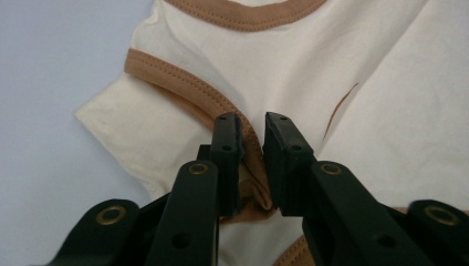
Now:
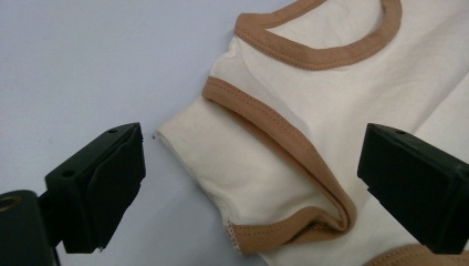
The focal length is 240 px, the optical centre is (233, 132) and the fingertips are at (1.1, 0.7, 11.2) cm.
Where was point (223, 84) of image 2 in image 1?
[145, 57]
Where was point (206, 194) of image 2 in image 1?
[133, 179]
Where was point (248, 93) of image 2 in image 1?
[173, 64]
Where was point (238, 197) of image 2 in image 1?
[168, 179]
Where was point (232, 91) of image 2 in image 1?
[155, 64]
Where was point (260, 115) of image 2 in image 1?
[189, 88]
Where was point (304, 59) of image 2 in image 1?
[238, 19]
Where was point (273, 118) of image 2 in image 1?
[203, 89]
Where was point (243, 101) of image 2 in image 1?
[169, 74]
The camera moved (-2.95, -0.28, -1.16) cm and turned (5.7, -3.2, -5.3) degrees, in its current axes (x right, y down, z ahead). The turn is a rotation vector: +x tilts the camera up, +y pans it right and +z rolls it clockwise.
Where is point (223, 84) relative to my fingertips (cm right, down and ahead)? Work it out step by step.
Match in image 1: (145, 57)
Lens distortion: small
Corrected for the turn = (145, 57) rotated by (-5.7, 3.2, 5.3) degrees = (168, 77)
Disparity in x = 168 − 223 = -55 px
Pixels from centre = 168 − 233 = -65 px
Depth = (focal length × move right − pixels from centre × move ahead) / disparity = (240 × (-2.95) − (-65) × (-1.16)) / (-55) = (-708 − 75.4) / (-55) = -783.4 / (-55) = 14.2 cm
Right of the camera = (x − centre x) × depth / focal length = (223 − 233) × 14.2 / 240 = -0.6 cm
Down from the camera = (y − centre y) × depth / focal length = (84 − 132) × 14.2 / 240 = -2.8 cm
Offset = (right, down, depth) − fingertips = (-0.6, -2.8, 14.2) − (1.1, 0.7, 11.2) = (-1.7, -3.5, 3.0) cm
If I closed now, would that point be between the fingertips? no
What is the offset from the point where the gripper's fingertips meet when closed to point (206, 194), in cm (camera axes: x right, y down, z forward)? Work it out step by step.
Match in image 1: (133, 179)
Lens distortion: small
Corrected for the turn = (133, 179) rotated by (-5.7, 3.2, 5.3) degrees = (141, 194)
Disparity in x = 141 − 206 = -65 px
Pixels from centre = 141 − 233 = -92 px
Depth = (focal length × move right − pixels from centre × move ahead) / disparity = (240 × (-2.95) − (-92) × (-1.16)) / (-65) = (-708 − 106.72) / (-65) = -814.72 / (-65) = 12.5 cm
Right of the camera = (x − centre x) × depth / focal length = (206 − 233) × 12.5 / 240 = -1.4 cm
Down from the camera = (y − centre y) × depth / focal length = (194 − 132) × 12.5 / 240 = 3.2 cm
Offset = (right, down, depth) − fingertips = (-1.4, 3.2, 12.5) − (1.1, 0.7, 11.2) = (-2.5, 2.5, 1.3) cm
If I closed now, would that point be between the fingertips? no
